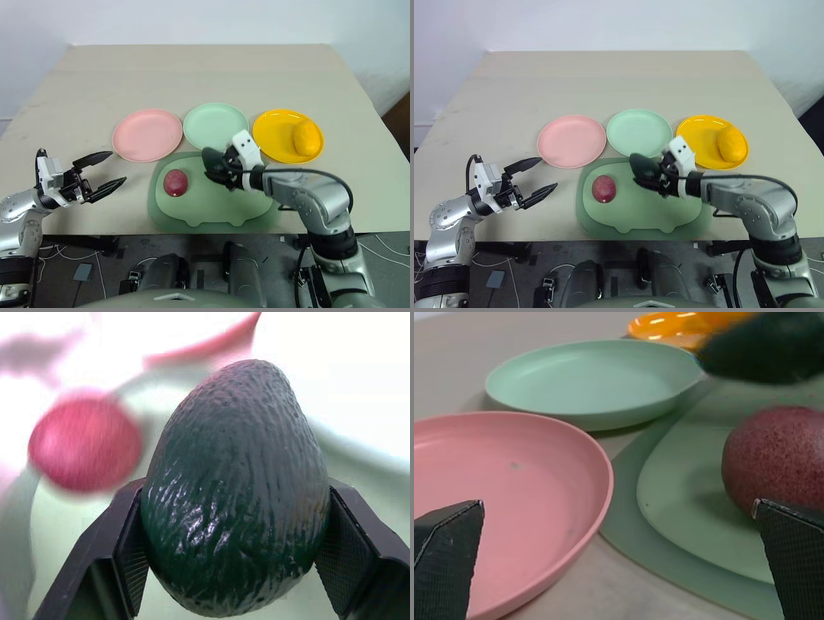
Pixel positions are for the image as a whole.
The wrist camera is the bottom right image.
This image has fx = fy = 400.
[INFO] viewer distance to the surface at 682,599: 16.8 centimetres
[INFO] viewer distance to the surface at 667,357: 39.8 centimetres
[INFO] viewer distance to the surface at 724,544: 18.9 centimetres
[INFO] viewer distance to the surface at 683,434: 28.2 centimetres
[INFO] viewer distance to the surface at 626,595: 17.0 centimetres
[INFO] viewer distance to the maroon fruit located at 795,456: 17.8 centimetres
